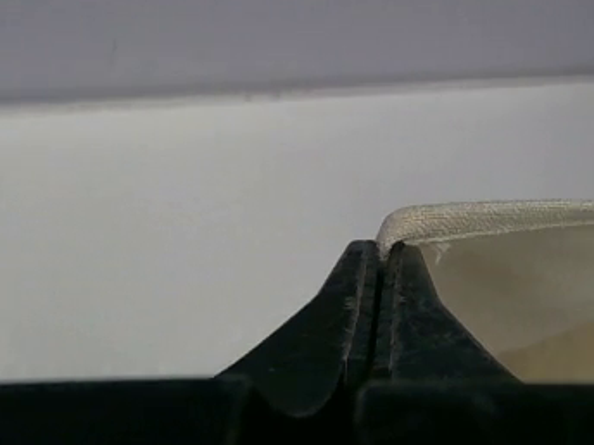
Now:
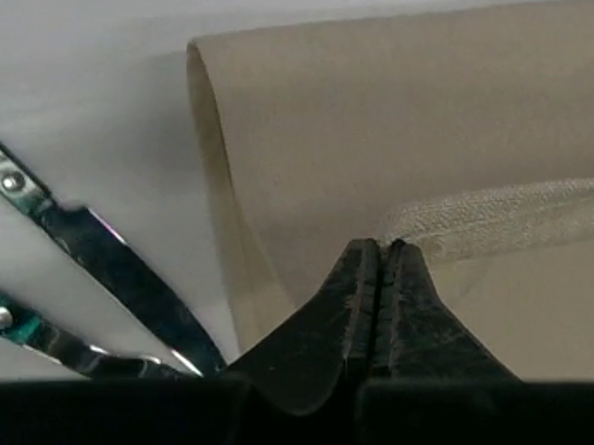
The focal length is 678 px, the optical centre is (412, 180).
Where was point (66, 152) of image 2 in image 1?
out of view
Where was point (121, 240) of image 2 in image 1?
out of view
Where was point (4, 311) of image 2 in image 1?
out of view
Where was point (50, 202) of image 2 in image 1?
out of view
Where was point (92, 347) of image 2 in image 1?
out of view
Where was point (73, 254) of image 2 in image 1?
out of view
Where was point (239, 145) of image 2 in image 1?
out of view
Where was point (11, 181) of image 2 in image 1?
out of view
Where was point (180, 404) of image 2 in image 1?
on the gripper
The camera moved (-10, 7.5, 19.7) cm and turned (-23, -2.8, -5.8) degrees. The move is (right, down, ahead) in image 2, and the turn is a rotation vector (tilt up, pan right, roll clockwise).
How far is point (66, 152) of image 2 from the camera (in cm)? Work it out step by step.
Match in image 1: out of view, so can't triangulate
Depth ≈ 25.4 cm
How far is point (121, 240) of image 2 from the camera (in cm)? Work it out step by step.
Match in image 1: out of view, so can't triangulate
Depth ≈ 26.3 cm
